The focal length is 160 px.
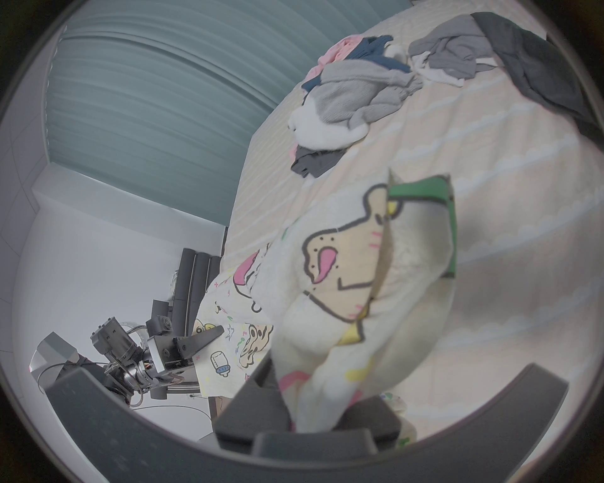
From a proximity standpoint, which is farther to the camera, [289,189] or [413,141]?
[289,189]

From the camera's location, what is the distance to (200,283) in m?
1.611

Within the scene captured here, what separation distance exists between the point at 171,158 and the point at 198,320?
5.656ft

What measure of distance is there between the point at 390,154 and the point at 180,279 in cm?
197.2

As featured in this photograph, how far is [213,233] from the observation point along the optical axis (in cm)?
201.7

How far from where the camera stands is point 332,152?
299 mm

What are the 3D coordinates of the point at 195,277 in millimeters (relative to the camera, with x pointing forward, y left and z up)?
(1596, 1181, -399)

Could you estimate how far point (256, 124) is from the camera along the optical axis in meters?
1.080

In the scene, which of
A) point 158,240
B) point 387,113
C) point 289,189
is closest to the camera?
point 387,113

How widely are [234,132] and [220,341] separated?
1457 mm

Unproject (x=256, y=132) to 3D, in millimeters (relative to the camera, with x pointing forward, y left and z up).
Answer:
(1003, 319, 775)

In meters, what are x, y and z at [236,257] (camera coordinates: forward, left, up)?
(0.546, 0.227, -0.053)

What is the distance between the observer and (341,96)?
0.761ft

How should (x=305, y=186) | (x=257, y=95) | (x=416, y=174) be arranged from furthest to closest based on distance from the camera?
(x=257, y=95), (x=305, y=186), (x=416, y=174)

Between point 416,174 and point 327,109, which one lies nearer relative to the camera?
point 416,174

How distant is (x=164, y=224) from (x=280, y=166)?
1851 millimetres

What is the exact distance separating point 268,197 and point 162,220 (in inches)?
73.02

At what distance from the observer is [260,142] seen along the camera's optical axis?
813 mm

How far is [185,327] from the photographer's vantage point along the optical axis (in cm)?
131.0

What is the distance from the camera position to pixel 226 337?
0.186 metres

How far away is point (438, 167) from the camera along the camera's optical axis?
0.152 meters

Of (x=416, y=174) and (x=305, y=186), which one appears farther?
(x=305, y=186)

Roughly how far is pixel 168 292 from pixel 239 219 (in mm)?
1508
